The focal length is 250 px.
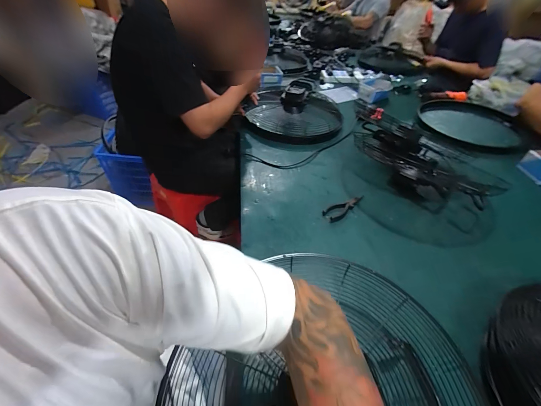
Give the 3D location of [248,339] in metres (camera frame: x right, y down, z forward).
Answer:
(-0.021, 0.132, 0.242)

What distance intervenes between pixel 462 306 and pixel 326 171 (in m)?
0.509

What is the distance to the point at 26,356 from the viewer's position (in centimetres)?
15.5

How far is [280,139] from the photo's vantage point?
96.0 centimetres

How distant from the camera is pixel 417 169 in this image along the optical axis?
0.765m

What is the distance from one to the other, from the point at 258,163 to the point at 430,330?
2.108 feet

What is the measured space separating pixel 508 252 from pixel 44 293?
1.222m

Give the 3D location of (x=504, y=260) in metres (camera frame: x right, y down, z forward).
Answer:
(0.817, 0.201, 0.880)

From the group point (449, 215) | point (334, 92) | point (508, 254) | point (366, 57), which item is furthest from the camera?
point (366, 57)

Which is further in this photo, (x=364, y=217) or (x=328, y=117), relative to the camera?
(x=328, y=117)

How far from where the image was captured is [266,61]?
156.4 centimetres

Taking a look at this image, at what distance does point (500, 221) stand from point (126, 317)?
1.197 m

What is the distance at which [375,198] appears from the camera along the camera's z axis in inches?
30.28

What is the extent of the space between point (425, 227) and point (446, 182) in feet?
0.561

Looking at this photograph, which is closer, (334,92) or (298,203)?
(298,203)

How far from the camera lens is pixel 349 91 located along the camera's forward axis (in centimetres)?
136.5

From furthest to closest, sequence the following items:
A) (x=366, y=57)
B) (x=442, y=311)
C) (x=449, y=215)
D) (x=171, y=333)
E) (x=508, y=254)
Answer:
(x=366, y=57), (x=508, y=254), (x=449, y=215), (x=442, y=311), (x=171, y=333)

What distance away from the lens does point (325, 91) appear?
1.355 m

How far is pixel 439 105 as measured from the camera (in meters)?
1.275

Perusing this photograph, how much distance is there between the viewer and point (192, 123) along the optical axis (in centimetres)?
80.9

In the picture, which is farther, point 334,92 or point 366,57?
point 366,57

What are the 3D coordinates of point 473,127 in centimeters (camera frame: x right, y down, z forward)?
(94.4, -35.3, 116.8)

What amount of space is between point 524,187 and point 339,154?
65.7 cm
